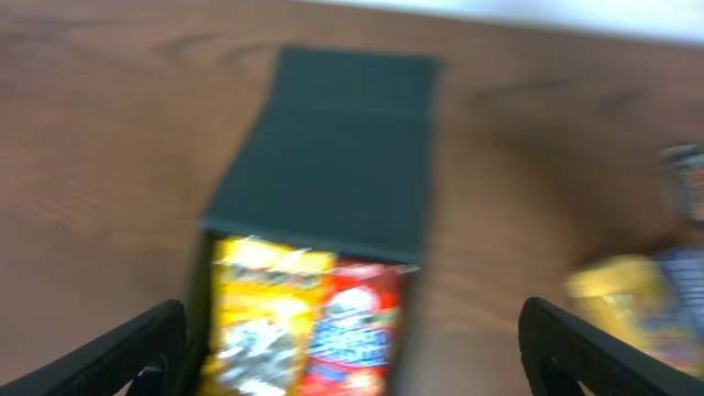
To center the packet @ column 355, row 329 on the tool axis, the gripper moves 5 millimeters to the right and 138 millimeters down.
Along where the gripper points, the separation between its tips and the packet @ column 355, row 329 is 138 millimeters.
